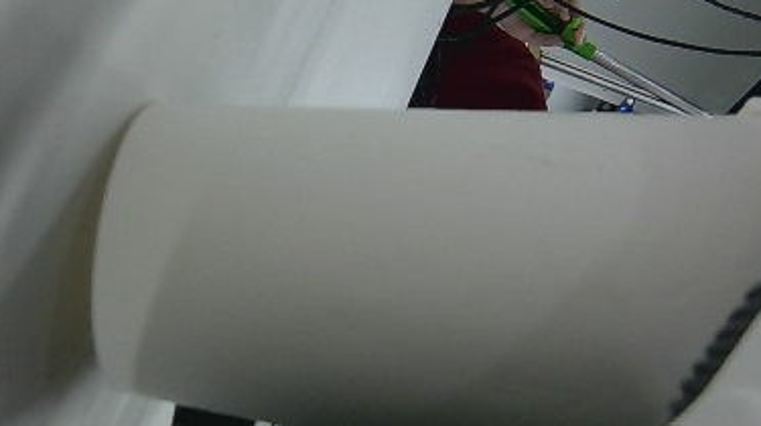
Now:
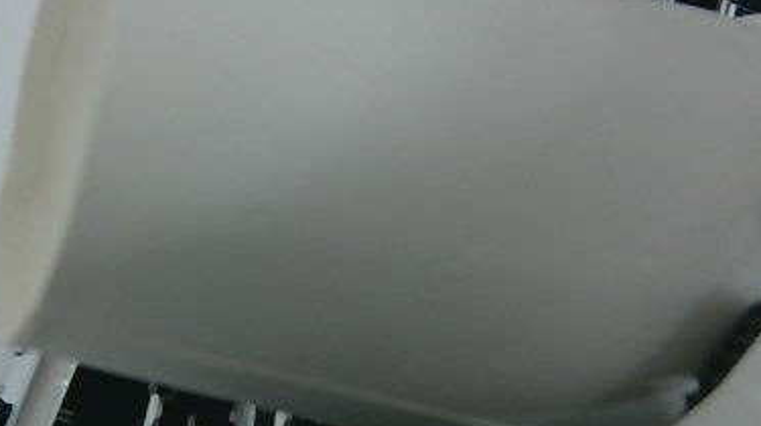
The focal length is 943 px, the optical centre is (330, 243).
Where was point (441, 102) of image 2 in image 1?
out of view
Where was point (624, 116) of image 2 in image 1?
out of view
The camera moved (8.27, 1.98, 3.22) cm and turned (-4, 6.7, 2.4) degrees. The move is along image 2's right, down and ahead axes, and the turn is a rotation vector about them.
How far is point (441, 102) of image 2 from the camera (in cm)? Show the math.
Same point in image 1: out of view, so can't triangulate
Depth by eye: about 10.6 cm
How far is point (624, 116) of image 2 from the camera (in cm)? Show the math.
Same point in image 1: out of view, so can't triangulate
Depth by eye: about 10.8 cm
